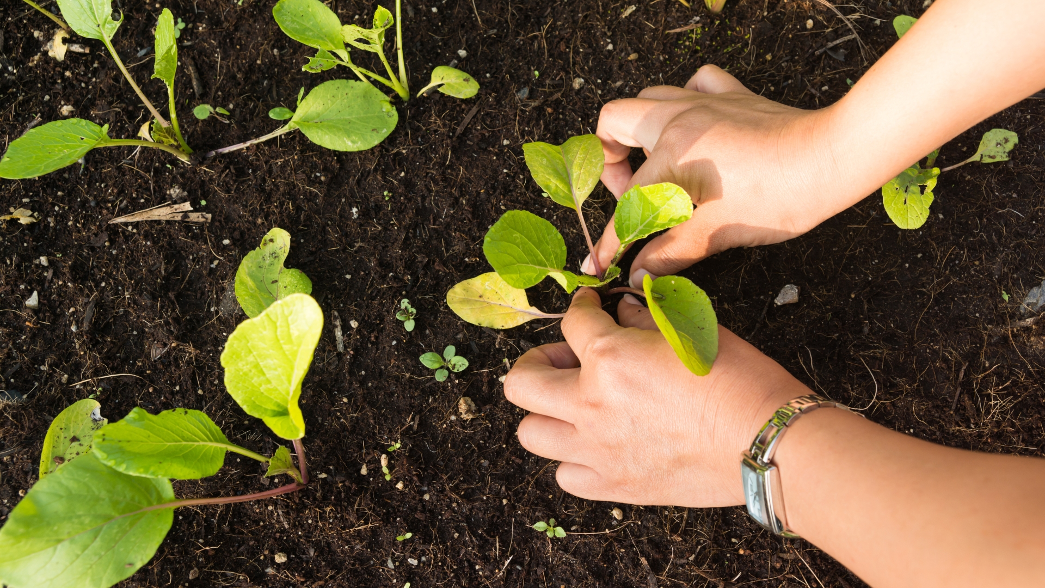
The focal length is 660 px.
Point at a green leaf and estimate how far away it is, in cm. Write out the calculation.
Location: (274, 362)
Opposite edges: (262, 420), (287, 296)
Apparent size = √((287 − 262)² + (420 − 296)²) = 126 px
Physical size ≈ 5.0 cm
Distance from the camera = focal length × physical size / apparent size = 660 × 5.0 / 126 = 26.2 cm
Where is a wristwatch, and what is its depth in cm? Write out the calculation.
Location: (766, 471)
Opposite edges: (755, 521), (797, 398)
Apparent size = √((797 − 755)² + (521 − 398)²) = 130 px
Physical size ≈ 5.1 cm
Distance from the camera = focal length × physical size / apparent size = 660 × 5.1 / 130 = 25.9 cm
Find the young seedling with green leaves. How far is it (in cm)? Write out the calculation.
Location: (546, 254)
Opposite edges: (493, 225), (708, 298)
Apparent size = √((708 − 493)² + (298 − 225)²) = 227 px
Physical size ≈ 10.8 cm
Distance from the camera = focal length × physical size / apparent size = 660 × 10.8 / 227 = 31.4 cm
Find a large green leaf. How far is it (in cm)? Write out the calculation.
Location: (163, 445)
Opposite edges: (94, 442), (238, 448)
Apparent size = √((238 − 94)² + (448 − 442)²) = 144 px
Physical size ≈ 6.3 cm
Distance from the camera = focal length × physical size / apparent size = 660 × 6.3 / 144 = 28.9 cm
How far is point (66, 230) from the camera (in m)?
0.385
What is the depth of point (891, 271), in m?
0.374
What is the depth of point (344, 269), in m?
0.380
